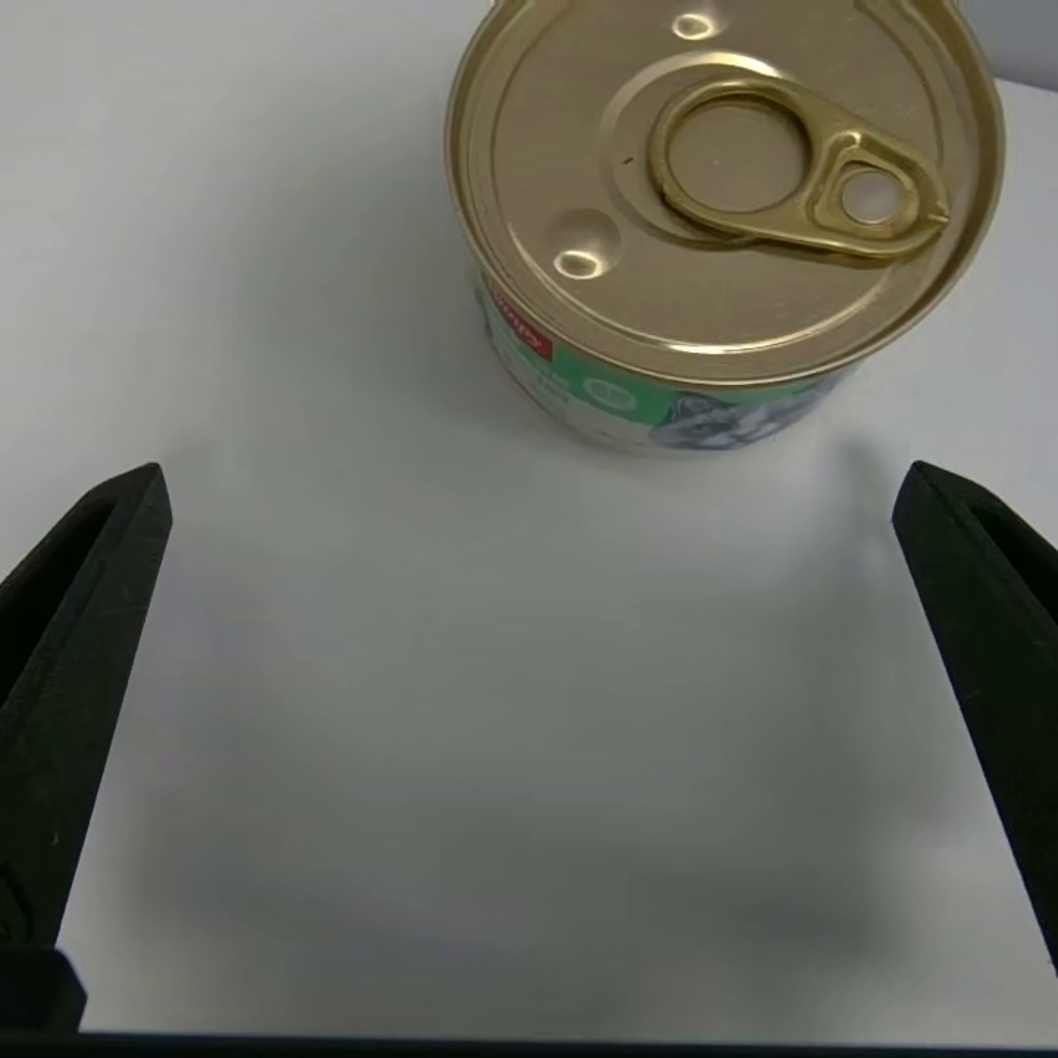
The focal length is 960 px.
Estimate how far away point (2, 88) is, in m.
0.182
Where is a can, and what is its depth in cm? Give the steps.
Location: (723, 156)
Edges: (465, 225), (986, 225)
Apparent size = 986 − 465 = 521 px
Actual size ≈ 6.1 cm
Depth = focal length × actual size / apparent size = 960 × 6.1 / 521 = 11.2 cm
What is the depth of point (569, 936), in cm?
14.0
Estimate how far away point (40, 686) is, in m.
0.083
